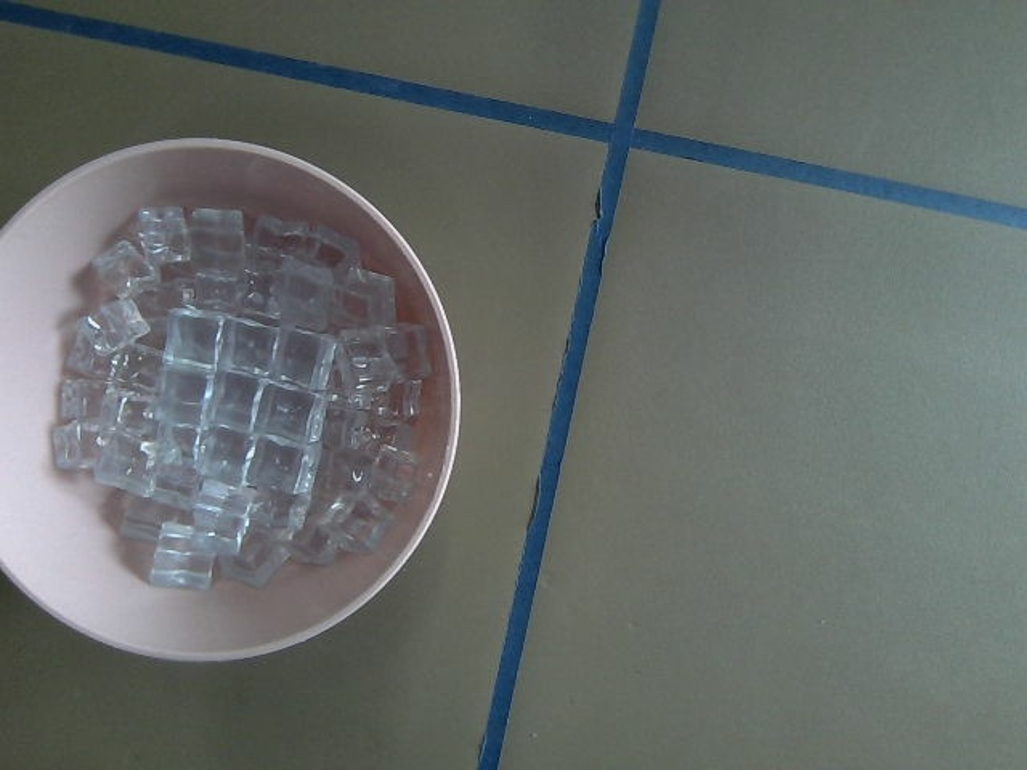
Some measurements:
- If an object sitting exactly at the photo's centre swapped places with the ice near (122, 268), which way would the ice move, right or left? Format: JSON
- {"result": "right"}
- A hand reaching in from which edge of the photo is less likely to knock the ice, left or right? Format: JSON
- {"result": "right"}
